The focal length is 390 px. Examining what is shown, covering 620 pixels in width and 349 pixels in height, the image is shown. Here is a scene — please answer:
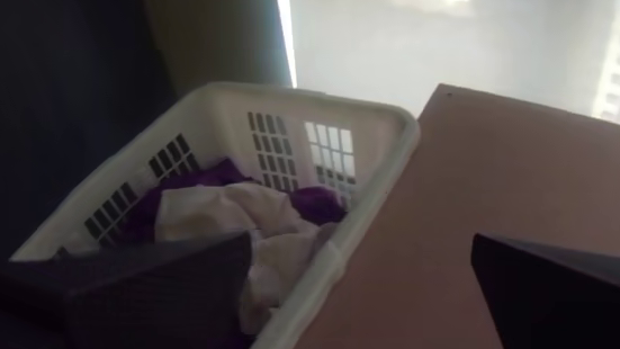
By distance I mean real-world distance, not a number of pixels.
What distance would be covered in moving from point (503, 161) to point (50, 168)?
112.6 centimetres

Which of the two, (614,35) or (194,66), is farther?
(194,66)

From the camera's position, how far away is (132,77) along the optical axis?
1.110 m

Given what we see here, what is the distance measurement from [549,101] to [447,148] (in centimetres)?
29.9

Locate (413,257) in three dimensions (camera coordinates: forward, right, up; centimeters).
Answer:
(33.1, 9.0, -7.5)

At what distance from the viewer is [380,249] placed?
1.130 ft

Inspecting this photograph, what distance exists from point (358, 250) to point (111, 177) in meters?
0.384

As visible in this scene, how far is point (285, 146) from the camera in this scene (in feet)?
1.990

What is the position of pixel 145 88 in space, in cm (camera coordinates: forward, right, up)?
(116.4, -54.1, 26.8)

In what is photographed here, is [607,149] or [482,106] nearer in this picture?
[607,149]

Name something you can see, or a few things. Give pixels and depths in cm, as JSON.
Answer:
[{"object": "table", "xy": [544, 194], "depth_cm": 34.9}, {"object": "pale cloth", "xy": [224, 211], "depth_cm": 42.2}, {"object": "basket", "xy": [224, 127], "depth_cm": 64.9}]

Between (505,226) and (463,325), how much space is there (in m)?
0.113

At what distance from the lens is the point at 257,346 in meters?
0.285

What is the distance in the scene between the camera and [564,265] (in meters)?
0.061

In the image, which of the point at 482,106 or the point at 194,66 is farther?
the point at 194,66

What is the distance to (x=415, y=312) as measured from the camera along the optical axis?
0.960 ft

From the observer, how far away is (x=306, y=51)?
0.803m

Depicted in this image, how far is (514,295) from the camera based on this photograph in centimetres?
8.0
